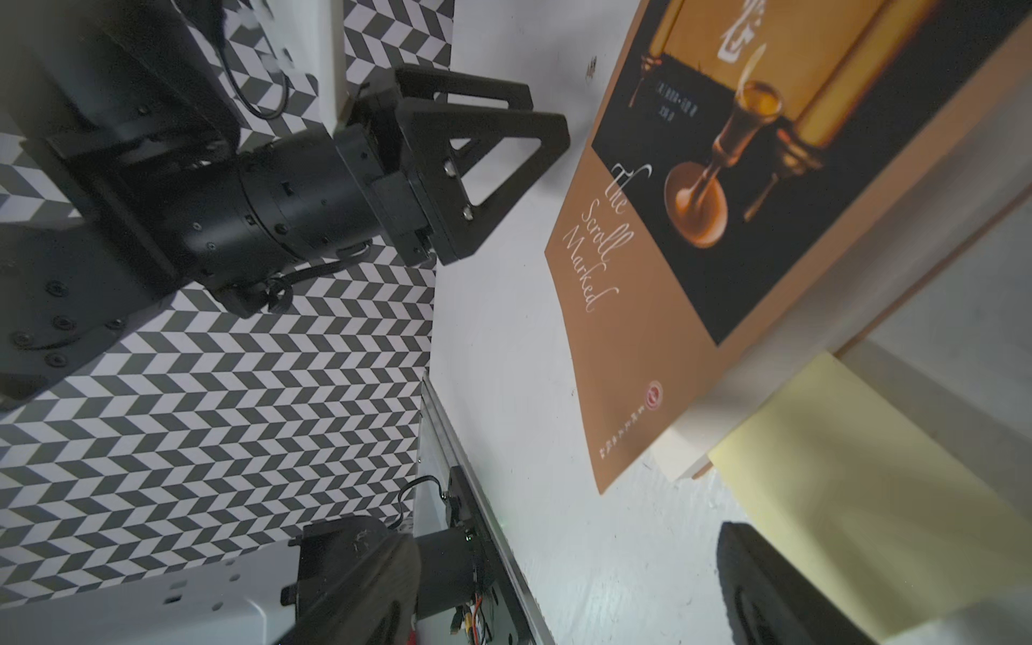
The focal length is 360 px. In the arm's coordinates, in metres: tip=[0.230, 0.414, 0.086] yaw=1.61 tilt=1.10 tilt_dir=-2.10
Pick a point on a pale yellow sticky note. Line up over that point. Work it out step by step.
Pale yellow sticky note: at (865, 502)
Where the gripper would land: (535, 538)
Error right in the image ≈ 0.044 m
Error up in the image ≈ 0.009 m
Image right, in the arm's axes = (cos(yaw), sin(yaw)) = (cos(1.61), sin(1.61)) = (-0.039, 0.999)
Image up, in the arm's axes = (-sin(yaw), cos(yaw)) = (-0.999, -0.039)
Move = error right * image right + error up * image up = 0.044 * (-0.039, 0.999) + 0.009 * (-0.999, -0.039) = (-0.011, 0.044) m
Goal = tip + move = (0.230, 0.414) + (-0.011, 0.044) = (0.219, 0.458) m
Length of the move = sqrt((-0.011)^2 + 0.044^2) = 0.045 m
Lined up to begin with (within 0.02 m)? 0.045 >= 0.02, so no
